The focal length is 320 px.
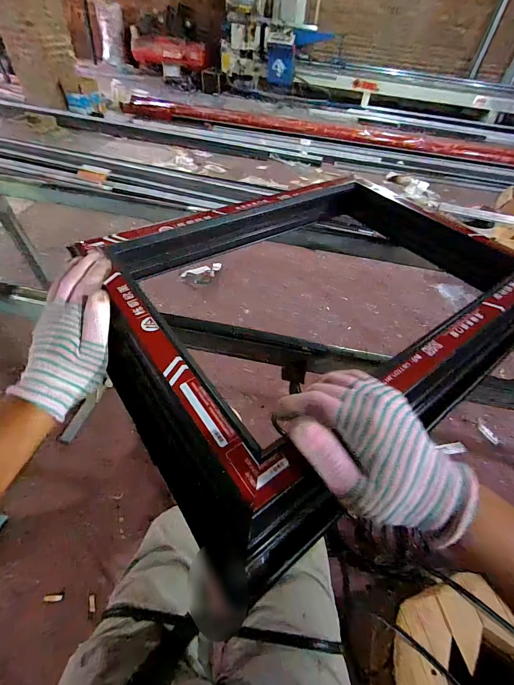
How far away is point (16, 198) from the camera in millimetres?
847

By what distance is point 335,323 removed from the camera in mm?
1852

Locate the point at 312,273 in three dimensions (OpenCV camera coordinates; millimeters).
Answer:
(389, -480, 2143)

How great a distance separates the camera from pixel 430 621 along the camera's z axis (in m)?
0.791

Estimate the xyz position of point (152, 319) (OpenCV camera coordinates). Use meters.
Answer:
(-0.111, -0.026, 0.346)

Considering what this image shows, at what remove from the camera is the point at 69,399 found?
339 millimetres

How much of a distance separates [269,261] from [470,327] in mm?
1819

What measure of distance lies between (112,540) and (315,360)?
1005mm

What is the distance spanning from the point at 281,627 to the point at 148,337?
18.73 inches

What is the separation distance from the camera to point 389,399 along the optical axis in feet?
0.791

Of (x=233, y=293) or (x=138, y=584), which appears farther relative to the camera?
(x=233, y=293)

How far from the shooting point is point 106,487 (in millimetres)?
1104

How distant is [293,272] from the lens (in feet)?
6.985

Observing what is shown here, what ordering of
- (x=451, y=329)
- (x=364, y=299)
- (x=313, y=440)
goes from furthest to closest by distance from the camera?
(x=364, y=299) > (x=451, y=329) > (x=313, y=440)

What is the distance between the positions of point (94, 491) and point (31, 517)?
7.59 inches

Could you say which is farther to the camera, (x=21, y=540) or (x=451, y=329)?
(x=21, y=540)

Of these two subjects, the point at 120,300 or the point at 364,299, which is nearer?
the point at 120,300

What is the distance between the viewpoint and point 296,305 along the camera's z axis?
207.2cm

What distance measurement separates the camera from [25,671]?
2.824ft

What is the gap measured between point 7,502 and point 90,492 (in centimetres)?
25.0

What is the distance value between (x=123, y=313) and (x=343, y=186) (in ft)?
1.752

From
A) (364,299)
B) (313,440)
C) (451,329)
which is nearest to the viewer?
(313,440)

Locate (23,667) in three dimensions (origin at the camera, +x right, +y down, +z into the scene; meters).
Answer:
(-0.601, 0.840, 0.866)
